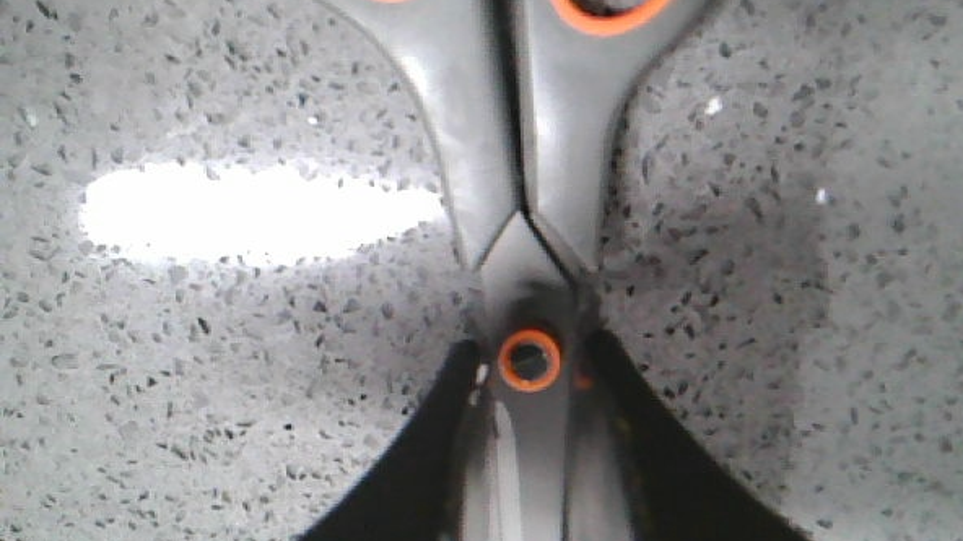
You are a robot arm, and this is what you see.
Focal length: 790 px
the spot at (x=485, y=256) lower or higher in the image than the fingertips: higher
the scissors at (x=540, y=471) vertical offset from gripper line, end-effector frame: 1.0 inches down
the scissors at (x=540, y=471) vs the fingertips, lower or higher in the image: lower
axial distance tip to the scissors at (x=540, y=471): 0.5 inches
